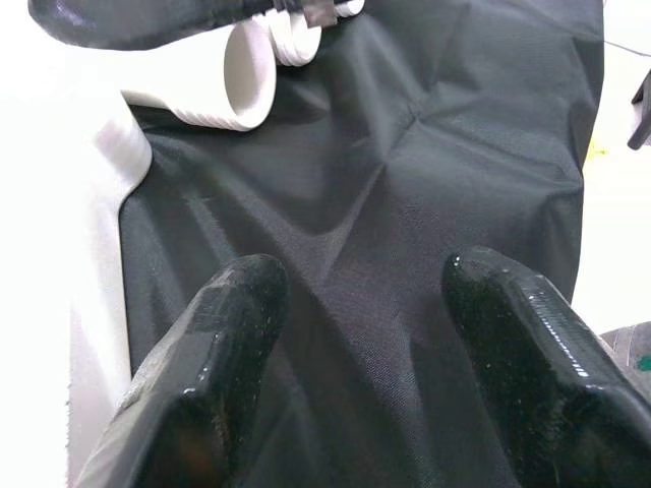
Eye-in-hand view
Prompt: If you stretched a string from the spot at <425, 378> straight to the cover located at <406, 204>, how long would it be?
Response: It comes to 6.2 centimetres.

